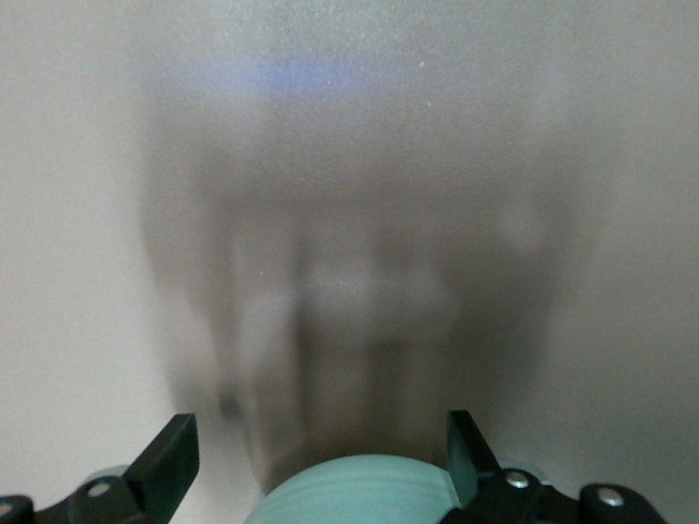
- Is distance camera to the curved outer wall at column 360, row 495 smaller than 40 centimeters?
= yep
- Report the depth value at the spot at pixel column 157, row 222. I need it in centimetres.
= 14.8
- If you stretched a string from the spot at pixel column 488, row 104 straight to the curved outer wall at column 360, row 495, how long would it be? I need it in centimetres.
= 13.8
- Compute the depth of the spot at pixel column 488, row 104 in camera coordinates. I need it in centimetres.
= 12.9
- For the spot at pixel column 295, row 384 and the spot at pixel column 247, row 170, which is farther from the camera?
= spot at pixel column 295, row 384
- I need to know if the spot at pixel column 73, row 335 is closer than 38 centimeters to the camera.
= yep
